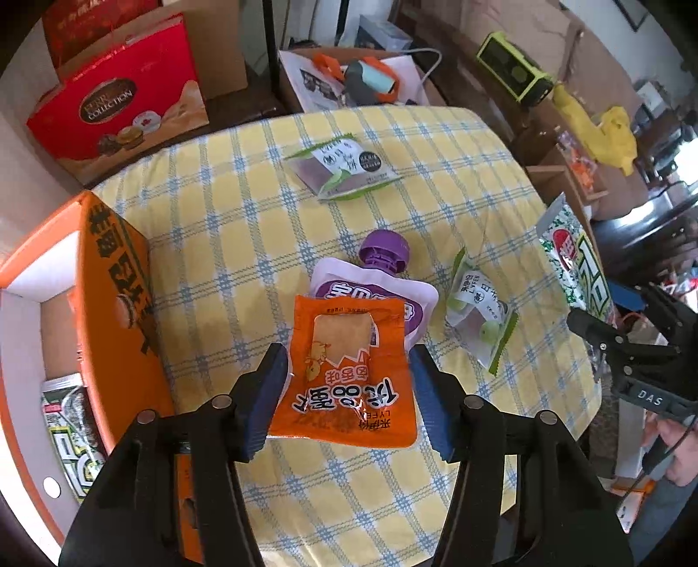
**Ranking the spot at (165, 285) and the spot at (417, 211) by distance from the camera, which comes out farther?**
The spot at (417, 211)

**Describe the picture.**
A black gripper reaches over an orange snack packet on a table with a yellow and blue checked cloth, with other small packets, boxes and another gripper around it.

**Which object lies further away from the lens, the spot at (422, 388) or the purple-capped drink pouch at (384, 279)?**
The purple-capped drink pouch at (384, 279)

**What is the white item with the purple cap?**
A drink or jelly pouch

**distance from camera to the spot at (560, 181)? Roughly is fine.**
Roughly 15in

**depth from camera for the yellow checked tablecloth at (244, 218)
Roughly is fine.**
Roughly 7in

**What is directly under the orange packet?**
The pouch with a purple cap

